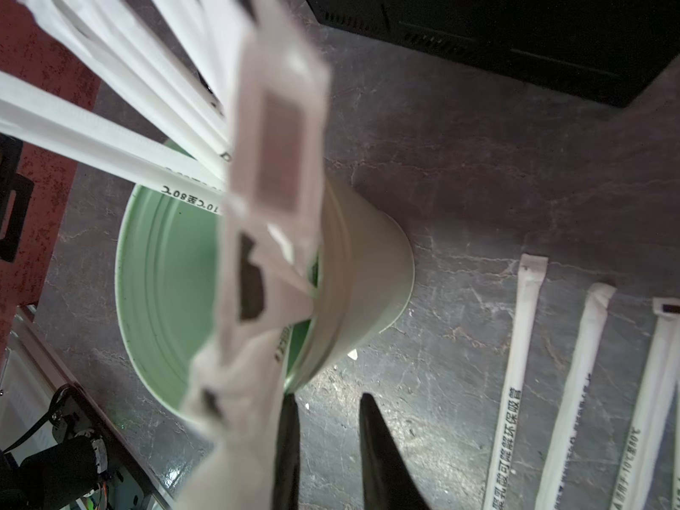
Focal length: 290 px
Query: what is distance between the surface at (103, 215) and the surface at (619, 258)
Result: 55 centimetres
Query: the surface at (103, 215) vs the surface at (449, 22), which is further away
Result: the surface at (103, 215)
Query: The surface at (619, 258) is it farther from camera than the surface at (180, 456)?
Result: no
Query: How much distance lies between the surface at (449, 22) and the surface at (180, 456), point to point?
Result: 44 centimetres
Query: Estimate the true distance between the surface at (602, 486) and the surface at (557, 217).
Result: 15 centimetres
